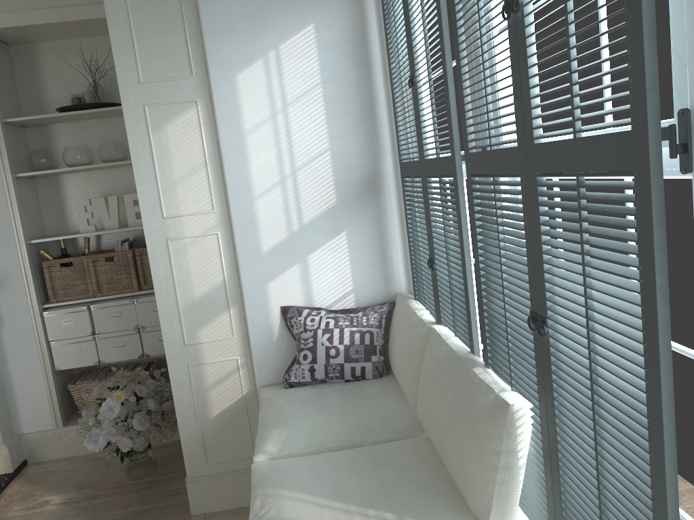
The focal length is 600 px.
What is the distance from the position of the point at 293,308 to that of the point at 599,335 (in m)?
1.89

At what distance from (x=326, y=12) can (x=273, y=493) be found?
2.01 meters

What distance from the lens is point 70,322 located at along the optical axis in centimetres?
369

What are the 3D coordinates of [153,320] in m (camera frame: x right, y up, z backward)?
(-1.21, -0.38, -3.75)

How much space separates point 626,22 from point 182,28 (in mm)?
2240

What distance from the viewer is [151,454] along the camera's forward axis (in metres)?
3.46

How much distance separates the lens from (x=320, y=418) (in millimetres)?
2304

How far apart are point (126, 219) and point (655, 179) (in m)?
3.73

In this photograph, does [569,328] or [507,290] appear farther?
[507,290]

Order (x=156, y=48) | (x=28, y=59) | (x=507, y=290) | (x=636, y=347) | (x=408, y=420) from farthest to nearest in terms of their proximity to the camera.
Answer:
1. (x=28, y=59)
2. (x=156, y=48)
3. (x=408, y=420)
4. (x=507, y=290)
5. (x=636, y=347)

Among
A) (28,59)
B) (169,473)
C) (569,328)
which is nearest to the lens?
(569,328)

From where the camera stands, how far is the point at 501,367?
163cm

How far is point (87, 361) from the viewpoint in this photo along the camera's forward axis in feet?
12.3

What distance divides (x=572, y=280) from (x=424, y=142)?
1129 millimetres

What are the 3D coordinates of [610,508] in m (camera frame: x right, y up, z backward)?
(0.49, -0.46, -1.12)

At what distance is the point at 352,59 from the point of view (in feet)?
8.93

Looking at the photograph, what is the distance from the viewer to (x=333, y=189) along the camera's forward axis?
2791mm

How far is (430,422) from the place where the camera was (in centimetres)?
192

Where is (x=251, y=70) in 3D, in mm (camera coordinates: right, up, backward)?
(-428, 846, -2683)

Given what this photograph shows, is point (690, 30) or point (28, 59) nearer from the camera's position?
point (690, 30)

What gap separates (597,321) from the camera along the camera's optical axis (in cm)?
106

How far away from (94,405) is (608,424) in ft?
9.53

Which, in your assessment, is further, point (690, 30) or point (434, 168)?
point (434, 168)
